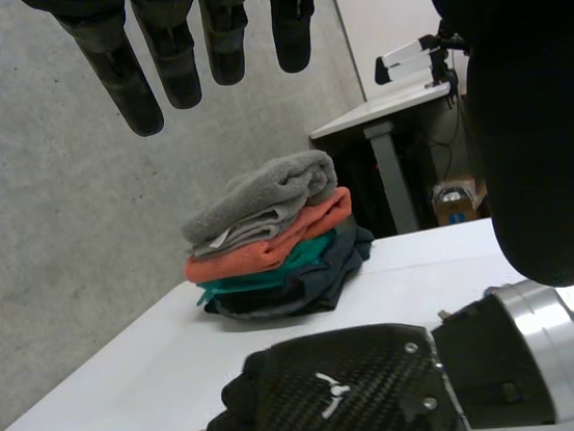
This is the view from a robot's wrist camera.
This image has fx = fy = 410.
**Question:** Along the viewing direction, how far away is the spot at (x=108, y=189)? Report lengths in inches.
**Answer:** 32.3 inches.

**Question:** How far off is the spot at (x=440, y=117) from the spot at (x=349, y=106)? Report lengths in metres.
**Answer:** It's about 0.573 metres.

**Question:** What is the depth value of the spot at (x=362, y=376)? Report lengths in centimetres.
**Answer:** I'd say 18.8 centimetres.

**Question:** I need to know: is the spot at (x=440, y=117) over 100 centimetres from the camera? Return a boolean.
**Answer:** True

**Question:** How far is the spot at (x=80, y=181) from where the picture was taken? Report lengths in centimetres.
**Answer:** Its depth is about 77.0 centimetres.

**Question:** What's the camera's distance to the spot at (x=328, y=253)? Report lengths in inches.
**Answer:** Depth: 21.7 inches.

